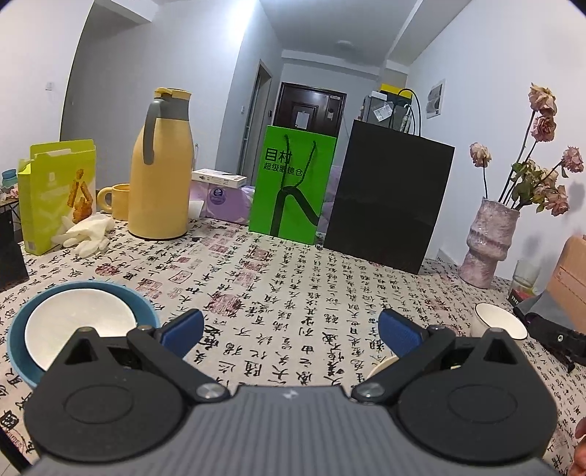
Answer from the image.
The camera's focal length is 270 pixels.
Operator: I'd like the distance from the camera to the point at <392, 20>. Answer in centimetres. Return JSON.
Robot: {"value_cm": 224.7}
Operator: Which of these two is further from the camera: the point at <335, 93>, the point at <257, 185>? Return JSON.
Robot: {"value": "point at <335, 93>"}
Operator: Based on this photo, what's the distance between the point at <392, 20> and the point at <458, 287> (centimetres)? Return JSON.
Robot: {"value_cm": 328.4}
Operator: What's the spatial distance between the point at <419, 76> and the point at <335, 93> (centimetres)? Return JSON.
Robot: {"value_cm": 221.8}
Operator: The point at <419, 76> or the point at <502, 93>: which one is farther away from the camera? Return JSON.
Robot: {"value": "point at <419, 76>"}
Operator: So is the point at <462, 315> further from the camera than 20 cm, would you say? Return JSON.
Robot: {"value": true}
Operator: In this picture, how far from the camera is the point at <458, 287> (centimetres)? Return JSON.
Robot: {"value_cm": 61.2}
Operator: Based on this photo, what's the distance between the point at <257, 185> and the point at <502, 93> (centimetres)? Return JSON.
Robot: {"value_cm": 150.0}
